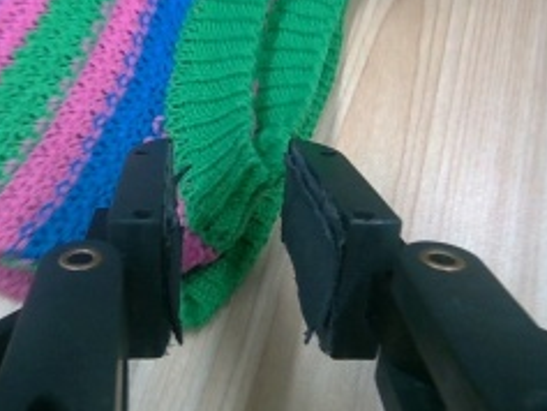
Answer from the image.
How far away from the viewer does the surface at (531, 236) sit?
About 12.8 cm
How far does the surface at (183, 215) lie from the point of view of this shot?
About 10.2 cm
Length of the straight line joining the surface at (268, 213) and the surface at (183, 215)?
About 1.9 cm
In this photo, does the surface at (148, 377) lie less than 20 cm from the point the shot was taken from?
Yes
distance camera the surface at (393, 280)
About 7.7 cm
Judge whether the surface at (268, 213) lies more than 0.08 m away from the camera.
Yes
